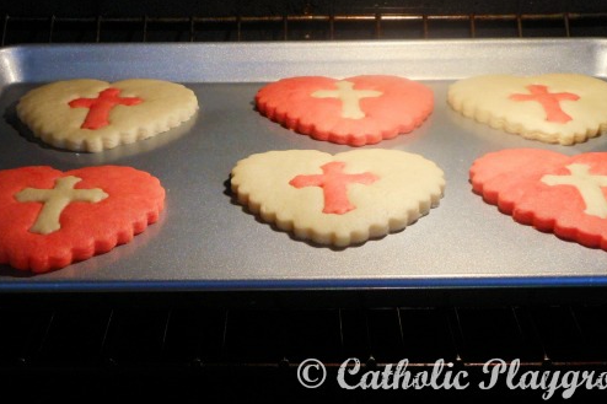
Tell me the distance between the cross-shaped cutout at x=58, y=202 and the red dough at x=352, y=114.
0.164 meters

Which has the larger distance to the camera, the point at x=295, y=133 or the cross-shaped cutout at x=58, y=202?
the point at x=295, y=133

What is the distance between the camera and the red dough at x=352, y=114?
0.657 meters

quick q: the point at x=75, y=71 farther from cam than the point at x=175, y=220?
yes

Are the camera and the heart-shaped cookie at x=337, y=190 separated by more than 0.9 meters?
no

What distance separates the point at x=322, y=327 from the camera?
0.591 meters

